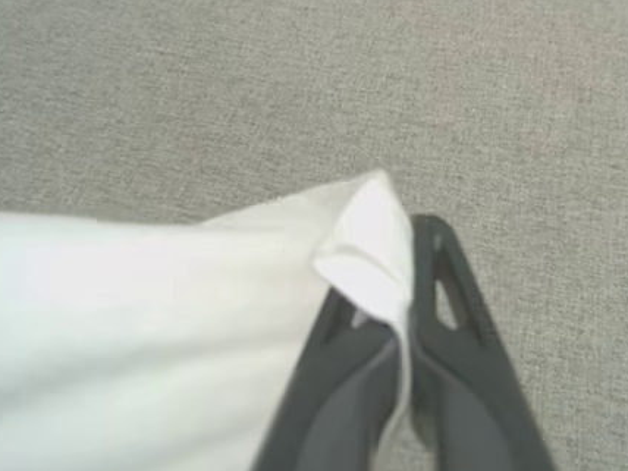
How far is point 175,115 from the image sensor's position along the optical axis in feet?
0.954

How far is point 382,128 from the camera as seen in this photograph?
28.5cm

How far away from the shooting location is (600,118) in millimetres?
286

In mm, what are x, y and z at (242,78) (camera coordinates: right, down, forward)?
(-30, -66, 302)

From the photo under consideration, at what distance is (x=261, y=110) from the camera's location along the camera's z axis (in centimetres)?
29.2

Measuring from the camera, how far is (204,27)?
0.322 m

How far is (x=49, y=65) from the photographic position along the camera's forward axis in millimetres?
309

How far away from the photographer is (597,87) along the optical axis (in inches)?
11.65

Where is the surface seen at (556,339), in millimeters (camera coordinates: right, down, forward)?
(80, 34, 237)

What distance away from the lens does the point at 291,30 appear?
0.321 metres

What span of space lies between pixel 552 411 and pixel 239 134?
0.153m

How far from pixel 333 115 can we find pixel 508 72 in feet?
0.263

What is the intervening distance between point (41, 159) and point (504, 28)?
20.7cm

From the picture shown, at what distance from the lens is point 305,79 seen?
301mm

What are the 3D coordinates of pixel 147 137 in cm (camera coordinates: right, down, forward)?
(-6.5, -3.9, 28.5)

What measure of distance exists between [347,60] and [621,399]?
0.568ft

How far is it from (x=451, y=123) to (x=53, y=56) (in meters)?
0.171
